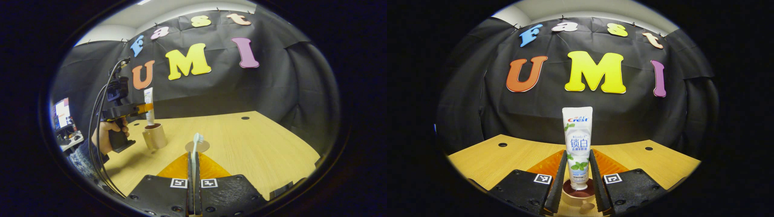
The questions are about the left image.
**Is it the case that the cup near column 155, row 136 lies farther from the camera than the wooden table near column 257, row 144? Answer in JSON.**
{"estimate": true}

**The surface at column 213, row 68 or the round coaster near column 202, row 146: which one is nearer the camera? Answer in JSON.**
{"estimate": "round coaster near column 202, row 146"}

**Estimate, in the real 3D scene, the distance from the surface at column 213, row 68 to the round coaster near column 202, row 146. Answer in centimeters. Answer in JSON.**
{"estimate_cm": 60.5}

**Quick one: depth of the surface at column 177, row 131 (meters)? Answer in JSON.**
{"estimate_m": 0.540}

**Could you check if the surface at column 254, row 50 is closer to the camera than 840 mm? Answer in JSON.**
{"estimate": true}

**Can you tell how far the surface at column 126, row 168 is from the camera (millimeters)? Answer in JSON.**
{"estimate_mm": 206}

